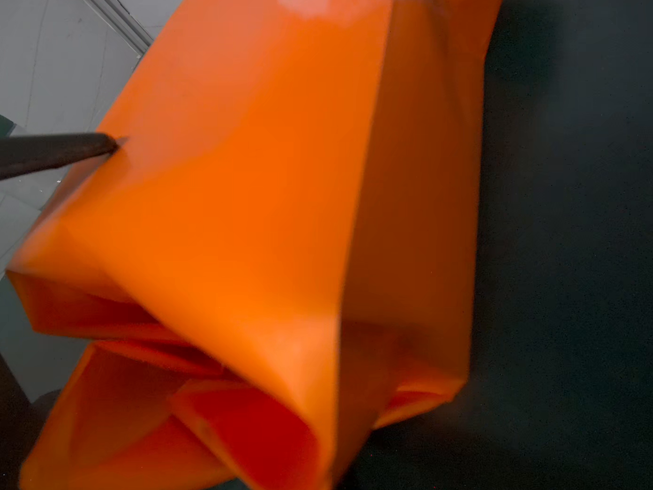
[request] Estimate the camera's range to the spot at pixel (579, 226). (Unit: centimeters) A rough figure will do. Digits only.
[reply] 10
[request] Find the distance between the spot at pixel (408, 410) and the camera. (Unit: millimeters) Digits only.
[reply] 86
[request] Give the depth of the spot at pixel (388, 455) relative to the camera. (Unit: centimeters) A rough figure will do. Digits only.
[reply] 9
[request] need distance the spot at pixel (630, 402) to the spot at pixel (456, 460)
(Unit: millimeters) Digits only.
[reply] 39
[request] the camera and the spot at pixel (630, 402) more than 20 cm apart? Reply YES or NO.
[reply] NO
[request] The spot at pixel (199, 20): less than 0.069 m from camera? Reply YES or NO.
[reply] NO
